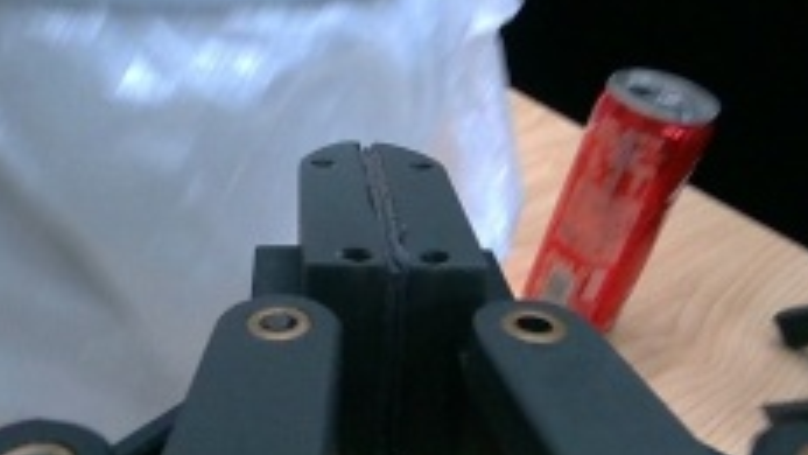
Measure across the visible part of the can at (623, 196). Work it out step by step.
Real span: about 5.1 cm
Endpoints: (570, 170), (661, 215)
Span in pixels = sqrt((661 - 570)^2 + (215 - 170)^2) = 102 px
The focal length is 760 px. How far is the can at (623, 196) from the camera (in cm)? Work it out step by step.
Depth = focal length * real span / span in pixels = 760 * 5.1 / 102 = 38.0 cm
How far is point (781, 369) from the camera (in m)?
0.448
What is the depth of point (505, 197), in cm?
21.0
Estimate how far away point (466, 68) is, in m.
0.207
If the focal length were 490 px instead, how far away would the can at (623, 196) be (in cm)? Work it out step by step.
Depth = focal length * real span / span in pixels = 490 * 5.1 / 102 = 24.5 cm
